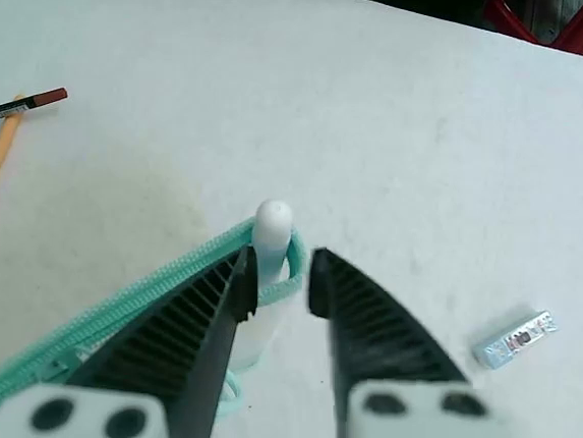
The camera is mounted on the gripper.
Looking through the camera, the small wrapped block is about 34.0 cm away.
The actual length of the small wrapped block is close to 6.7 cm.
